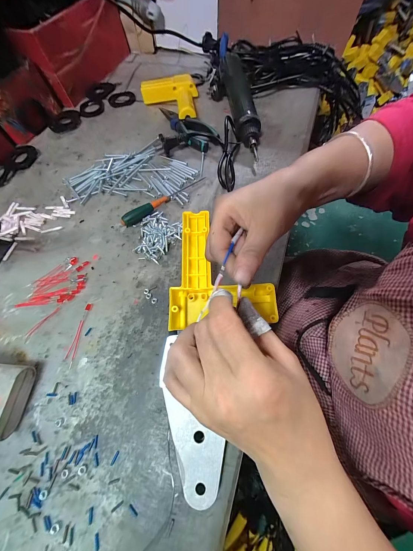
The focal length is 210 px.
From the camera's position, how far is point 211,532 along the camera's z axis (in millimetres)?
180

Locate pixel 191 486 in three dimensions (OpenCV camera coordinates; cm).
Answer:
(-1.3, 17.6, 18.3)

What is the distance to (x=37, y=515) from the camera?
0.192 metres

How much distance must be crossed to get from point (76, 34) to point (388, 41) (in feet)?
6.788

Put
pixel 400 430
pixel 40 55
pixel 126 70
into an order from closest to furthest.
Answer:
pixel 400 430, pixel 40 55, pixel 126 70

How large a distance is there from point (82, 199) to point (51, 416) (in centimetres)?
29.6

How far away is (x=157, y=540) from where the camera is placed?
0.588 feet

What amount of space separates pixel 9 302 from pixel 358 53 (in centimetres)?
234.8

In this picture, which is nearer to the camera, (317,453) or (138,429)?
(317,453)

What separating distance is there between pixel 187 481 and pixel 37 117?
0.613 m

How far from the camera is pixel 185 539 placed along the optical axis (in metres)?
0.179

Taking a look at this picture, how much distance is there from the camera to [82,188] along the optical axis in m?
0.354

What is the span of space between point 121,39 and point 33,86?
11.73 inches

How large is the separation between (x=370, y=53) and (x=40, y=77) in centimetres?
200.4

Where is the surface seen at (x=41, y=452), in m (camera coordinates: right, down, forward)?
(-0.158, 0.169, 0.211)

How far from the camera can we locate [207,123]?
394mm

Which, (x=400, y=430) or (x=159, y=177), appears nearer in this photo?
(x=400, y=430)

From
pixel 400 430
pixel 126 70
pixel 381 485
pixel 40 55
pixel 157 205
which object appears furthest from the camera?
pixel 126 70

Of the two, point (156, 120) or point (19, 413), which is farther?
point (156, 120)

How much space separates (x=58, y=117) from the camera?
17.64 inches

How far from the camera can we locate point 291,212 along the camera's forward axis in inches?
6.96

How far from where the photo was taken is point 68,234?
0.320m

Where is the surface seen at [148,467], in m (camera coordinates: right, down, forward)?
(-0.053, 0.175, 0.199)
